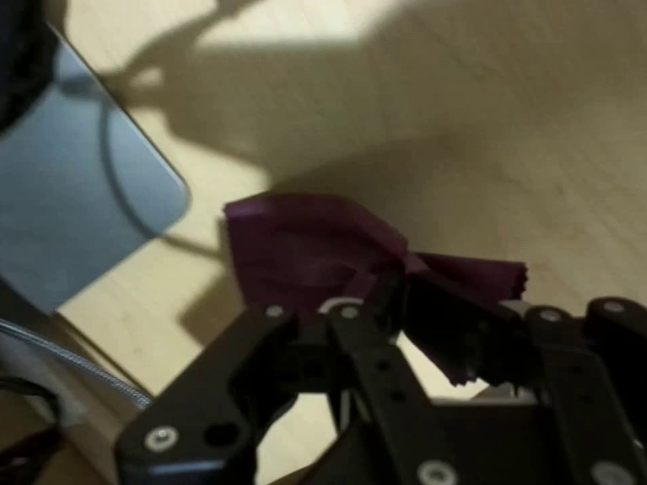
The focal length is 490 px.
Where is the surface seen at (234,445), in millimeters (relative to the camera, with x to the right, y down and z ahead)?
(-16, 36, 86)

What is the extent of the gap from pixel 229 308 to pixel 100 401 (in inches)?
6.39

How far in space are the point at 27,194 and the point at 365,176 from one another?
197 mm

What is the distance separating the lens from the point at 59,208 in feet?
0.940

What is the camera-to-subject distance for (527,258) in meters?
0.236

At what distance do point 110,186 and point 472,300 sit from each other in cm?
21.3

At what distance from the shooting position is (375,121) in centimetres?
22.3

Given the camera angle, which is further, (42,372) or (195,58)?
(42,372)

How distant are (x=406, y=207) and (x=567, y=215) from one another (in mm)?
71

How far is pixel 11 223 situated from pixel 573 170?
1.015 ft

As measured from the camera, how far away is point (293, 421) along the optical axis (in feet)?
0.392

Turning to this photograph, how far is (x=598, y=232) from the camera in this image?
221 millimetres

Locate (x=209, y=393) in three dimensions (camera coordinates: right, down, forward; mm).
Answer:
(-22, 29, 95)

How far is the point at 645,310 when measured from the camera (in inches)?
4.76

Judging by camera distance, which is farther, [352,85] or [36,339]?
[36,339]

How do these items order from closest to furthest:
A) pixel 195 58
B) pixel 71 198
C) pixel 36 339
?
pixel 195 58 → pixel 71 198 → pixel 36 339

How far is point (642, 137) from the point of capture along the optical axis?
19.9 centimetres

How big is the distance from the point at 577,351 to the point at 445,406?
0.031 m

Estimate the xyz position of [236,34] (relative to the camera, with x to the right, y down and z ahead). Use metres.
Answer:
(-0.039, -0.093, 0.220)

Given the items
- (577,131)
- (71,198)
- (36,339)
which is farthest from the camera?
(36,339)

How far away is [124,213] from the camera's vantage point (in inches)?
10.98

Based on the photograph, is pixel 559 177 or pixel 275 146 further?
pixel 275 146

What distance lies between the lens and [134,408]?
14.79 inches
